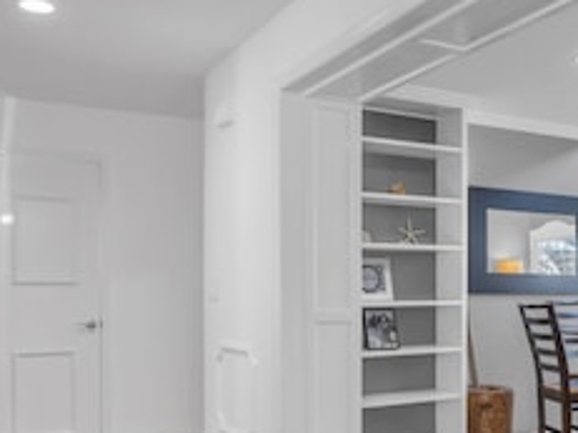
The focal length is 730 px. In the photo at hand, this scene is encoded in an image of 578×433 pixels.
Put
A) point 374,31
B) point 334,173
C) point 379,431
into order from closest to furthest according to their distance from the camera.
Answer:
point 374,31
point 334,173
point 379,431

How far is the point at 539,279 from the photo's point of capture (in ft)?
17.2

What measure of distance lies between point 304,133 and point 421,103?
156 cm

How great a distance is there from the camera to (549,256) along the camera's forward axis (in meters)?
5.33

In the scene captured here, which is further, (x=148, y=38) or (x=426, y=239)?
(x=426, y=239)

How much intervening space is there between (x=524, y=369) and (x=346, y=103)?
8.89 ft

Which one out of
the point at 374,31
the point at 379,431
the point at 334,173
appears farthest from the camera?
the point at 379,431

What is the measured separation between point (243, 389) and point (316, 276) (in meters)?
0.71

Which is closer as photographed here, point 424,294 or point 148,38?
point 148,38

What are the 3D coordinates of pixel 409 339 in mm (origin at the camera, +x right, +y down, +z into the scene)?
(799, 813, 4707)

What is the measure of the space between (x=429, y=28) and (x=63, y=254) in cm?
338

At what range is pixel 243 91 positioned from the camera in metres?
3.82

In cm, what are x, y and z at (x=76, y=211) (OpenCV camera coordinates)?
(-141, -1, 518)

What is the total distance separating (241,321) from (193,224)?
191 centimetres

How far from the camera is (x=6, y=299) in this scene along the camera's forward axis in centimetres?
493

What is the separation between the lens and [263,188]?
3.48m

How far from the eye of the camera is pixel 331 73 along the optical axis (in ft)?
10.2

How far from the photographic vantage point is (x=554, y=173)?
5.47 m

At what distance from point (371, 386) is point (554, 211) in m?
2.03

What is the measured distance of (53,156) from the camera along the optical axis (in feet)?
16.9

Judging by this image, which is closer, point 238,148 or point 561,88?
point 238,148

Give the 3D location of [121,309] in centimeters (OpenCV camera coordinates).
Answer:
(-114, 67, 522)

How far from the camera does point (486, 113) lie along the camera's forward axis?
5.18 metres
